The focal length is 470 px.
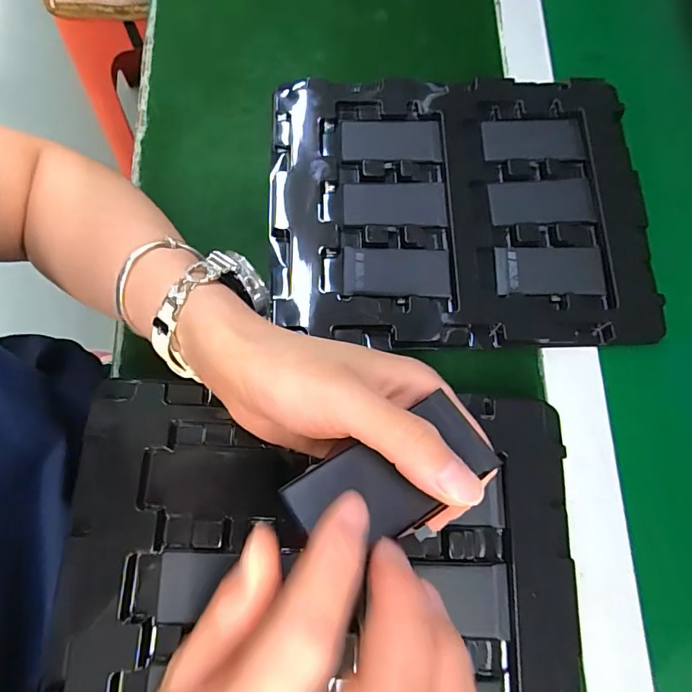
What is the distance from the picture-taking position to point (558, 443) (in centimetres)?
27.8

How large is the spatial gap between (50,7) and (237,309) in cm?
85.7

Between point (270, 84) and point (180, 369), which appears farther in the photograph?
point (270, 84)

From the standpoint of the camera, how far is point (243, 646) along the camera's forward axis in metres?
0.133

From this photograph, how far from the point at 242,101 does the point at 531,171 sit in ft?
0.786

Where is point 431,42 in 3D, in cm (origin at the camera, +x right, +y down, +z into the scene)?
(7.5, -26.6, 41.0)

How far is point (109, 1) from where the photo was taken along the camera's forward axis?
72.7 centimetres

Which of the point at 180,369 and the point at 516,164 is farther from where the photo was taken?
the point at 516,164

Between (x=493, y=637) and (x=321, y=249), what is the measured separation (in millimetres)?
258

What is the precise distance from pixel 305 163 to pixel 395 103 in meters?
0.091

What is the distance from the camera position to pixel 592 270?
345 millimetres

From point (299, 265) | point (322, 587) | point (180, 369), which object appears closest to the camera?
point (322, 587)

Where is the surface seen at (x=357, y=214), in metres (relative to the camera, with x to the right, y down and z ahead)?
(0.008, -0.099, 0.350)

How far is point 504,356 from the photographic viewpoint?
328 mm

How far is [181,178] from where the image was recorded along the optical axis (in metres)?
0.364

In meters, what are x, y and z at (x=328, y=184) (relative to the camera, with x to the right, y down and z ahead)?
(-0.014, -0.123, 0.355)

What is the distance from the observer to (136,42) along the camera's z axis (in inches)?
30.76

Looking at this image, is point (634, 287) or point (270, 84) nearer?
point (634, 287)

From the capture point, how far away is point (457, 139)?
36.7cm

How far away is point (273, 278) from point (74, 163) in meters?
0.144

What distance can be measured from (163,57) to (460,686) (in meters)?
0.472

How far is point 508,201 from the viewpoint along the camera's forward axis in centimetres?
35.5

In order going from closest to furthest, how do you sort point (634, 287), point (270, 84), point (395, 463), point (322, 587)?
point (322, 587)
point (395, 463)
point (634, 287)
point (270, 84)
